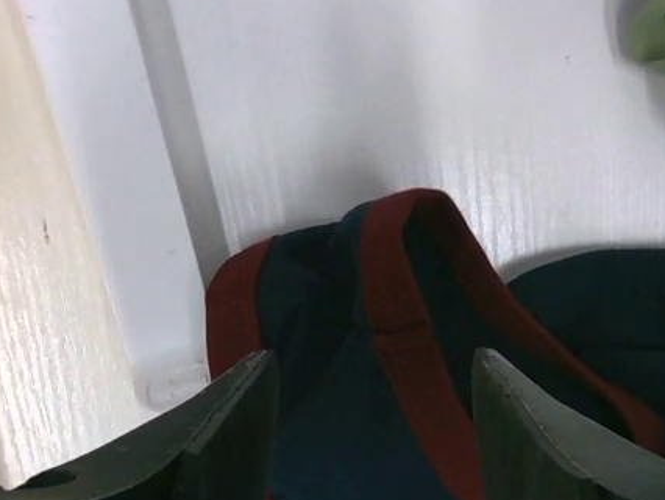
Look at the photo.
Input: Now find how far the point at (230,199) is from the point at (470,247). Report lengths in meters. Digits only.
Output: 0.082
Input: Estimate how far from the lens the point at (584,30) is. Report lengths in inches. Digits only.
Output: 8.6
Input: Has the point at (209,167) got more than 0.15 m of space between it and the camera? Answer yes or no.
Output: yes
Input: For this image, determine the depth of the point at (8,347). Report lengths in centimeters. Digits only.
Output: 20.7
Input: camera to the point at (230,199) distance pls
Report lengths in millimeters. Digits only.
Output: 210
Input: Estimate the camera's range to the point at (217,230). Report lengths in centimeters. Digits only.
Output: 21.0
